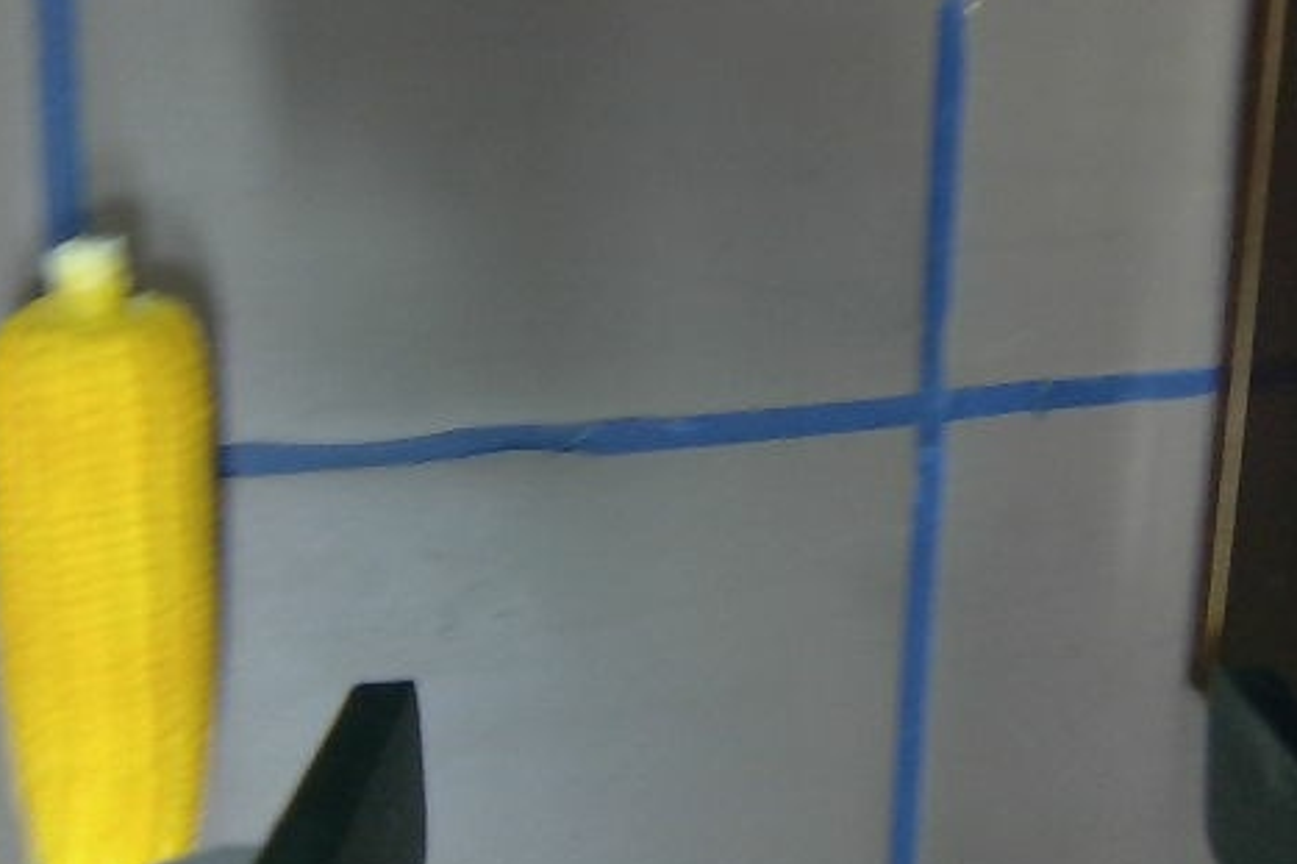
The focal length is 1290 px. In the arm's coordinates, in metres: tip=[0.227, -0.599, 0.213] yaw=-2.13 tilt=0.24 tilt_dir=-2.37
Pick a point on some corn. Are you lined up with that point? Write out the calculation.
Corn: pixel (95, 376)
Where the gripper would land: (579, 323)
Error right in the image ≈ -0.117 m
Error up in the image ≈ 0.007 m, after correcting for the viewing angle (in raw pixels, the point is below the landing spot)
Image right, in the arm's axes = (cos(yaw), sin(yaw)) = (cos(-2.13), sin(-2.13)) = (-0.531, -0.848)
Image up, in the arm's axes = (-sin(yaw), cos(yaw)) = (0.848, -0.531)
Move = error right × image right + error up × image up = -0.117 × (-0.531, -0.848) + 0.007 × (0.848, -0.531) = (0.068, 0.095) m
New position = tip + move = (0.227, -0.599) + (0.068, 0.095) = (0.295, -0.504) m
Distance to move = √(0.068² + 0.095²) = 0.117 m
Lined up (within 0.02 m)? 0.117 ≥ 0.02, so no
